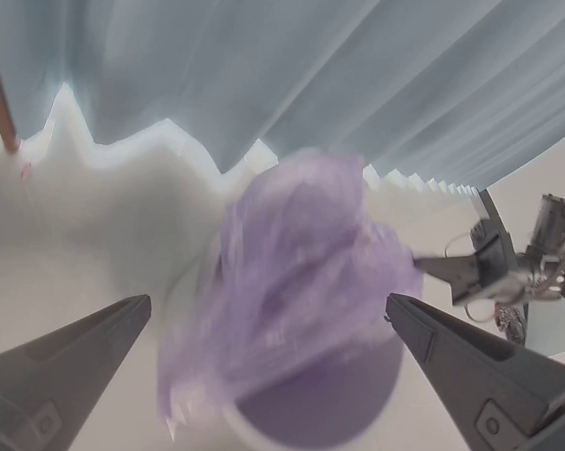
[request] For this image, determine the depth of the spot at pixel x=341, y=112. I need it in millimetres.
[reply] 399 mm, roughly.
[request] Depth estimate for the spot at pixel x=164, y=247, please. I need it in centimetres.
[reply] I'd say 36.4 cm.
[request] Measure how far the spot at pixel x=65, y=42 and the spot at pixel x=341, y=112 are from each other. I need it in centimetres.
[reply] My estimate is 43.4 cm.
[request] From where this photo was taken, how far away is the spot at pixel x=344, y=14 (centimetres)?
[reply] Around 19.3 cm.
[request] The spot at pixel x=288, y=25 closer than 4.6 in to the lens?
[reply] no
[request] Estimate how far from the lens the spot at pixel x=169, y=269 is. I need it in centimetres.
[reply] The depth is 35.9 cm.
